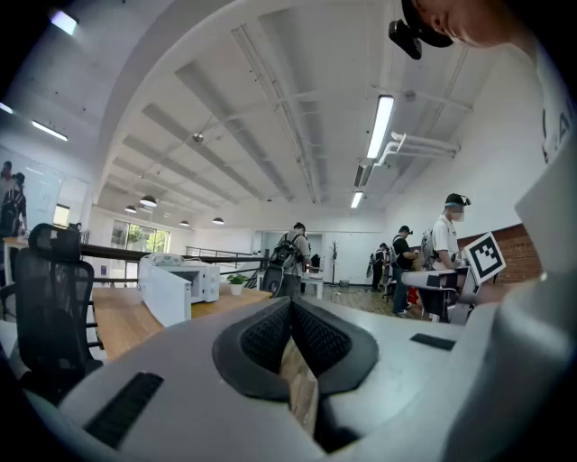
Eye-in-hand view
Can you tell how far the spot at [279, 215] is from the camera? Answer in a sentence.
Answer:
The distance between the lens and the spot at [279, 215] is 601.4 cm.
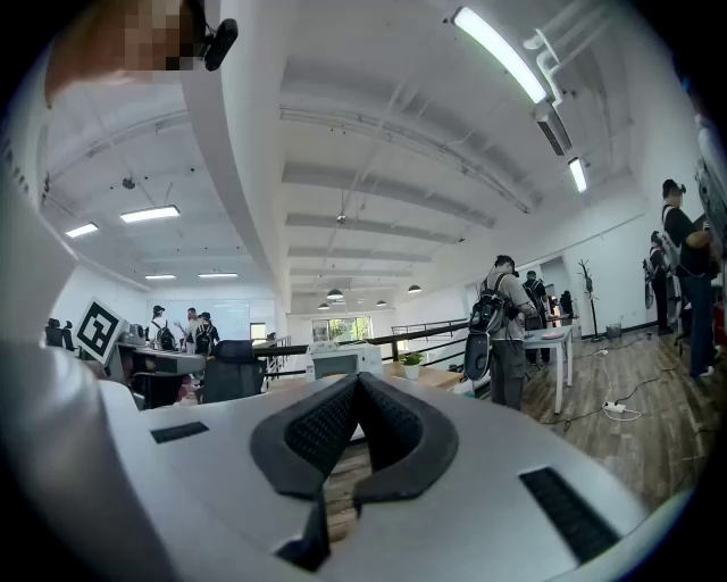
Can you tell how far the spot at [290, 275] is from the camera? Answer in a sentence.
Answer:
The distance between the lens and the spot at [290, 275] is 576.2 cm.
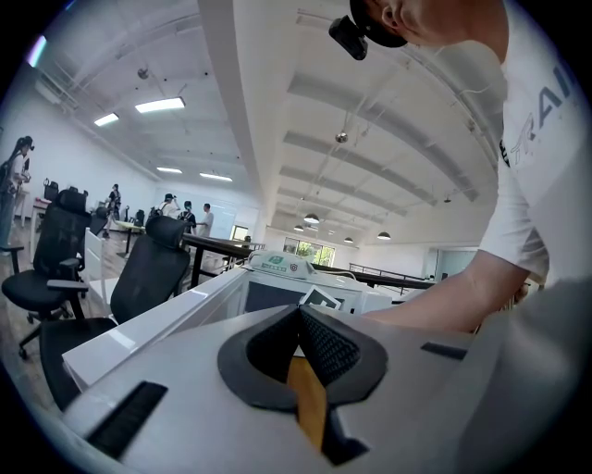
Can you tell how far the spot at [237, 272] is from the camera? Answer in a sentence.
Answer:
The distance between the lens and the spot at [237, 272] is 29.6 cm.
